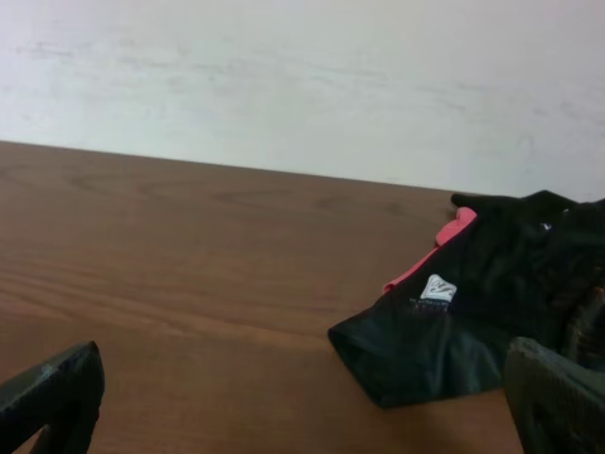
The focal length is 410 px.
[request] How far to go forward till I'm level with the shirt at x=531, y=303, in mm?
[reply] Approximately 231 mm.
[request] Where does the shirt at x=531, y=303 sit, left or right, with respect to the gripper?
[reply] Right.
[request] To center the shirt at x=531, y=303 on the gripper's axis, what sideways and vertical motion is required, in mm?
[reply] 205 mm to the right / 142 mm down.
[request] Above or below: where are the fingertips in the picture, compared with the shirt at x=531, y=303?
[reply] Below.
